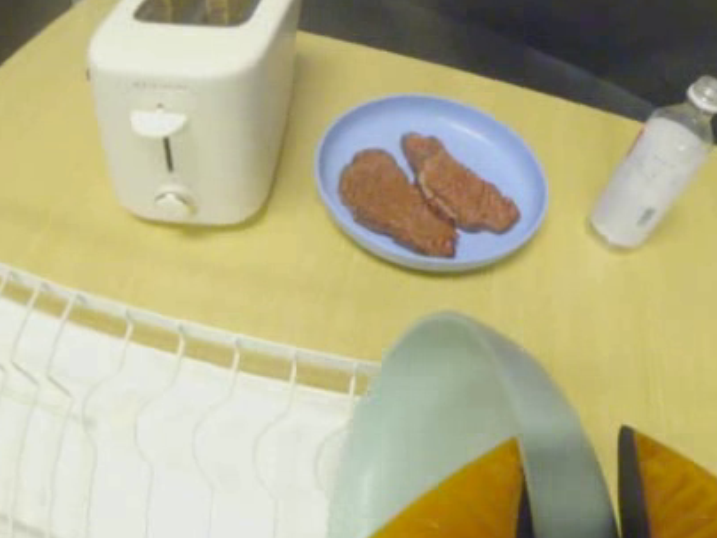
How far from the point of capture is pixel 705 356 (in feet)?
1.414

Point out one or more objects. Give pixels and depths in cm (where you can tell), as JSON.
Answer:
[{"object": "white dish rack", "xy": [66, 423]}, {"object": "plate", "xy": [456, 405]}, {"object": "bare desk", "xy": [669, 334], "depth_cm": 44.1}]

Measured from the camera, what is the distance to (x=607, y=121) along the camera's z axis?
60.5 cm

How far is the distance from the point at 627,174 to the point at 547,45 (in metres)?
0.351

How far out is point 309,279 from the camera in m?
0.450

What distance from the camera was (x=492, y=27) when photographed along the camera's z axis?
68.4 centimetres

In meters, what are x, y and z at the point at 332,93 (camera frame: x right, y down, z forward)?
(-0.036, -0.204, 0.587)

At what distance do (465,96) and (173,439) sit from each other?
48.3cm

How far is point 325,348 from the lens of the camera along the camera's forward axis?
0.413 metres

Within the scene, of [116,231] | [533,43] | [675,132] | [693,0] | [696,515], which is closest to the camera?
[696,515]

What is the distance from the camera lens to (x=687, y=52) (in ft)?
1.986

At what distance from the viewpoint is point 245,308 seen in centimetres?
42.8

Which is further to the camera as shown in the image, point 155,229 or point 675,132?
point 155,229

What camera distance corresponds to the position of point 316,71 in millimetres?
603

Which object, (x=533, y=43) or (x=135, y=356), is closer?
(x=135, y=356)

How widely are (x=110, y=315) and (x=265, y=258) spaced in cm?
13.6

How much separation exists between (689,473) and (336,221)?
38.2cm

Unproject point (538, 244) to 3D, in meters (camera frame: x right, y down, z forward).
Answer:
(0.156, -0.024, 0.489)
